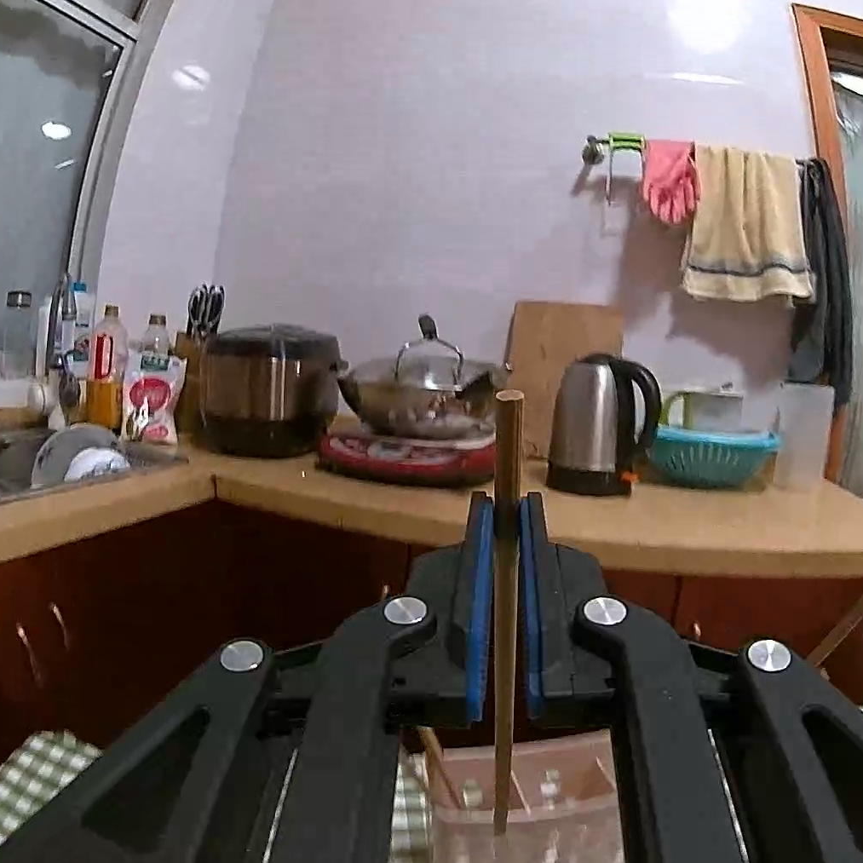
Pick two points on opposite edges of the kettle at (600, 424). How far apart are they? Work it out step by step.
Physical size ≈ 17.5 cm
Endpoints: (553, 416), (654, 435)
Apparent size = √((654 - 553)² + (435 - 416)²) = 103 px
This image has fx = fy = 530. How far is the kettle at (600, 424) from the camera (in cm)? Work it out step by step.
Depth = focal length · physical size / apparent size = 530 · 17.5 / 103 = 90.0 cm
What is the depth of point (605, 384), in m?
0.853
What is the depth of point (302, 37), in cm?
136.6
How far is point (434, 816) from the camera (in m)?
0.221
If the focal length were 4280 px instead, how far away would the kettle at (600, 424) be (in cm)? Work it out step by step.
Depth = focal length · physical size / apparent size = 4280 · 17.5 / 103 = 727.2 cm
